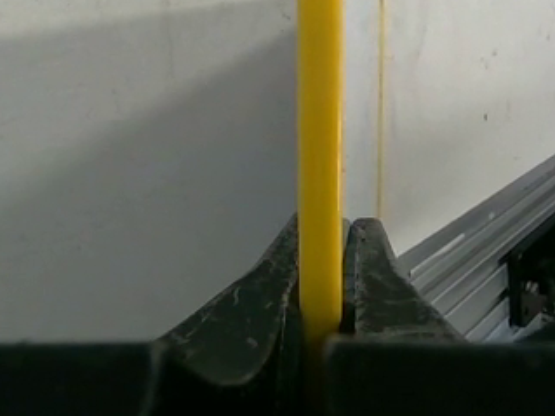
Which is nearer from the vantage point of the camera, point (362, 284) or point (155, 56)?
point (362, 284)

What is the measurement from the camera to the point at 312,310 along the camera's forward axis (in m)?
0.092

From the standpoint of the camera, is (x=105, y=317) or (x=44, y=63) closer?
(x=44, y=63)

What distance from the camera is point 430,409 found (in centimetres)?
3.2

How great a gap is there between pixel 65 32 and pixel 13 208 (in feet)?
0.213

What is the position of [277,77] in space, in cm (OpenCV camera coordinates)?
(0.0, -6.3, 33.1)

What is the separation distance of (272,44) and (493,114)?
0.775 ft

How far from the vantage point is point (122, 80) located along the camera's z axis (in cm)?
27.2

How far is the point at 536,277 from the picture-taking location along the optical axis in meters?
0.570

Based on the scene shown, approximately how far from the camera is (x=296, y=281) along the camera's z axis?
10.2 cm

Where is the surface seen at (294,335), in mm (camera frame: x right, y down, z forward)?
(2, 16, 89)

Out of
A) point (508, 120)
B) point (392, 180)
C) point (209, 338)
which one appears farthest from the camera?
point (508, 120)

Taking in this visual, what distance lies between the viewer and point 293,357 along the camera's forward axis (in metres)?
0.085

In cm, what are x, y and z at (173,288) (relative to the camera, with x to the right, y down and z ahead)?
(-4.4, 3.4, 30.4)

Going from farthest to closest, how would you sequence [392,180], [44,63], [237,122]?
[392,180], [237,122], [44,63]

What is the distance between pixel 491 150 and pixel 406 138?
11.7 centimetres

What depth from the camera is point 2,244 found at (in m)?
0.249

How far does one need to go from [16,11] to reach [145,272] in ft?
0.370

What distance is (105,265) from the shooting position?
279 mm

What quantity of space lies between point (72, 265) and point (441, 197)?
26.4 centimetres

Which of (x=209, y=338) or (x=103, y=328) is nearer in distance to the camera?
(x=209, y=338)

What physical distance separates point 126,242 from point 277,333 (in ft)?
0.678

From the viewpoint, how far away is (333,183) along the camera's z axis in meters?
0.087
